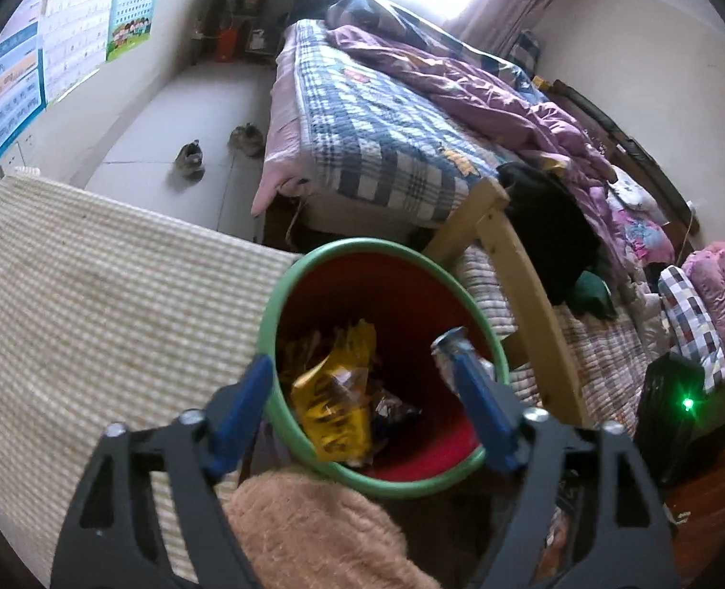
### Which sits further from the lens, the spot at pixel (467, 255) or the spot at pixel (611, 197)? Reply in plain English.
It's the spot at pixel (611, 197).

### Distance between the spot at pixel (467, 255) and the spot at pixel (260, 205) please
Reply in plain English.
About 32.8 centimetres.

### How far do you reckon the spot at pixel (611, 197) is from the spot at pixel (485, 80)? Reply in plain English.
It comes to 89.6 centimetres.

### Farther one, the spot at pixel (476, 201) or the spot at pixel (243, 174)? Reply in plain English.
Looks like the spot at pixel (243, 174).

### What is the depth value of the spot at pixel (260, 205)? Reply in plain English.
That's 39.5 centimetres.

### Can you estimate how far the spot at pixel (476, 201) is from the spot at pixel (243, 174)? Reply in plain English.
About 88.1 centimetres, straight-line.

